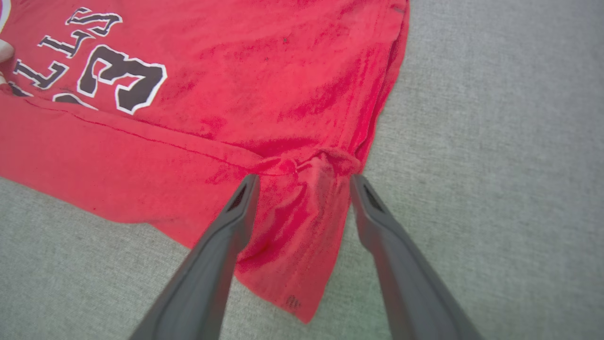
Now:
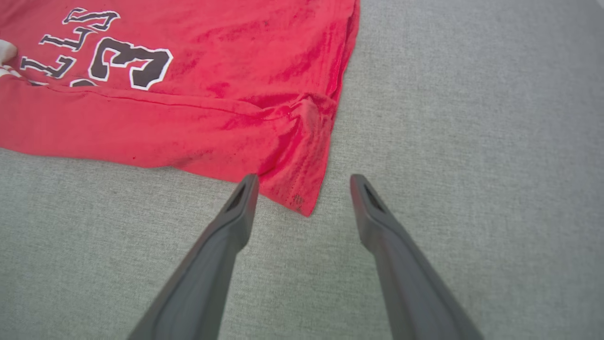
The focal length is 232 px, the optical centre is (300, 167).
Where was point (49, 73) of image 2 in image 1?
[36, 83]
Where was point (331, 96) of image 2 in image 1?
[357, 149]
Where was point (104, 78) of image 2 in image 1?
[92, 94]
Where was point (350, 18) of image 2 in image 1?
[395, 41]
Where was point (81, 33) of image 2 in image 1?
[78, 37]
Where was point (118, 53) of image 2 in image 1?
[109, 65]
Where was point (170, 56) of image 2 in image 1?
[164, 75]
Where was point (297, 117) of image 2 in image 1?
[303, 184]
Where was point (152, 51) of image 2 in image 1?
[147, 65]
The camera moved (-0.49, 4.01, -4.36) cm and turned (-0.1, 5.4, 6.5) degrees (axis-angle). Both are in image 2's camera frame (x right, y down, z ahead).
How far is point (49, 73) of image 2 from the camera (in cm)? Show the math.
In image 1: (36, 83)
Lens distortion: too large to triangulate
Estimated depth ≈ 19.8 cm
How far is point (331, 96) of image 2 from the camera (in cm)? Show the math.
In image 1: (357, 149)
Lens distortion: small
With the camera's turn undone = (357, 149) rotated by (0.1, -5.4, -6.5) degrees = (332, 144)
Shift in y = 144 − 96 = 48 px
Pixels from centre = 144 − 167 = -23 px
Depth = (focal length × move down − pixels from centre × move ahead) / shift = (232 × 4.01 − (-23) × (-4.36)) / 48 = (930.32 − 100.28) / 48 = 830.04 / 48 = 17.3 cm
